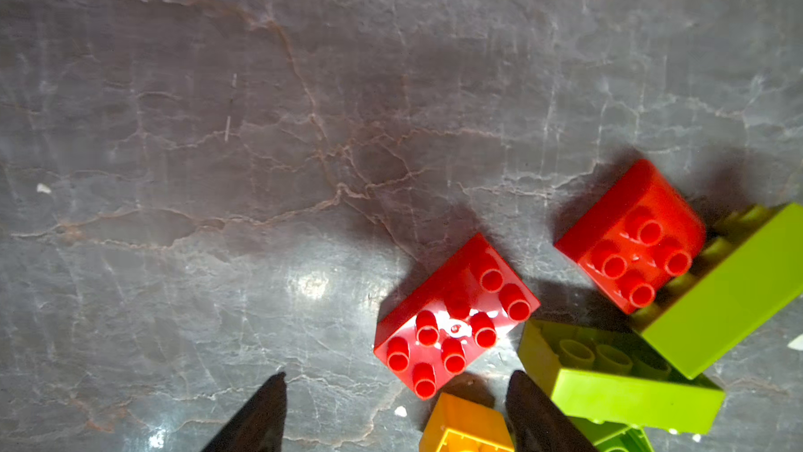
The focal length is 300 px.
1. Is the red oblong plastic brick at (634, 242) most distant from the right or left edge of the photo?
left
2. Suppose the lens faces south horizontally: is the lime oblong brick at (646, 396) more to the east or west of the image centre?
west
